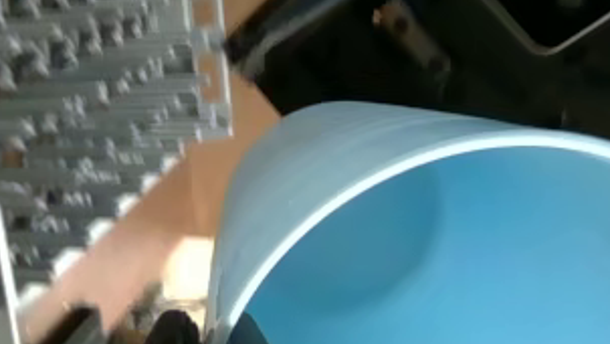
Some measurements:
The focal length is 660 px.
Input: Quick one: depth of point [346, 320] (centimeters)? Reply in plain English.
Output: Roughly 15.8 centimeters from the viewpoint.
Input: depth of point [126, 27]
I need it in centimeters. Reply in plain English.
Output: It's 69.8 centimeters away.
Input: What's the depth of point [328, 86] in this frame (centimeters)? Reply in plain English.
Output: That's 24.7 centimeters.
